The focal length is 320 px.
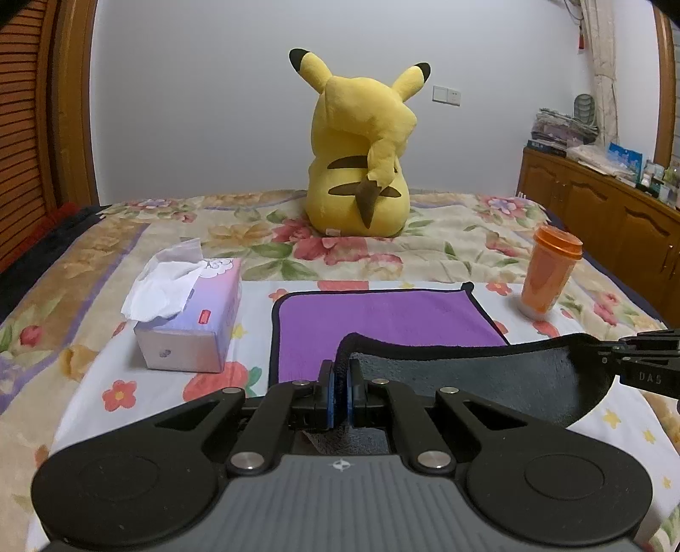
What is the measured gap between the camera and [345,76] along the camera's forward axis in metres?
1.335

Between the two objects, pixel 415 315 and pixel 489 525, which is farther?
pixel 415 315

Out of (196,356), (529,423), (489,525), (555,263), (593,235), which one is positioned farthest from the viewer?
(593,235)

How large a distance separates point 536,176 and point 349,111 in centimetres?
159.7

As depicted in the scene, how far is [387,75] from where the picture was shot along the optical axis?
1352 mm

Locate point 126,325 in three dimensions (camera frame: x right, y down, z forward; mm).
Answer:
(-284, 41, 341)

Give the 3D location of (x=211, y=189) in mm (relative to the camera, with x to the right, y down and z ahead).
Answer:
(-719, -570, 1551)

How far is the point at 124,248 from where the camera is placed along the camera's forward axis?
537 millimetres

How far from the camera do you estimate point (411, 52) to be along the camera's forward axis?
1284mm

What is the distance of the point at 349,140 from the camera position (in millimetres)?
603

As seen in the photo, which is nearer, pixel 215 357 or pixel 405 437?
pixel 405 437

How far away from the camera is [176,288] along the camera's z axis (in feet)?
1.024

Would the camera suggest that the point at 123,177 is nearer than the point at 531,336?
No

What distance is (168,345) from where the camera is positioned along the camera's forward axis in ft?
0.919

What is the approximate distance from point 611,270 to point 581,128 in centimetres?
86.5

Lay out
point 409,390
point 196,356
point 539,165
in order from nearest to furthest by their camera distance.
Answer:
point 409,390
point 196,356
point 539,165

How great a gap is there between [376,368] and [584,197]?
1.692 m

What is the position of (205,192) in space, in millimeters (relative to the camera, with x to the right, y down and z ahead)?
(-755, -559, 1551)

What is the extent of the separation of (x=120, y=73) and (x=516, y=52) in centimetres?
227.3

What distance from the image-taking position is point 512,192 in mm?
1795

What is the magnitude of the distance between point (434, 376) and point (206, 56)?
1749mm

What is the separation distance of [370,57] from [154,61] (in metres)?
1.147

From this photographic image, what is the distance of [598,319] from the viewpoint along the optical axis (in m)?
0.469
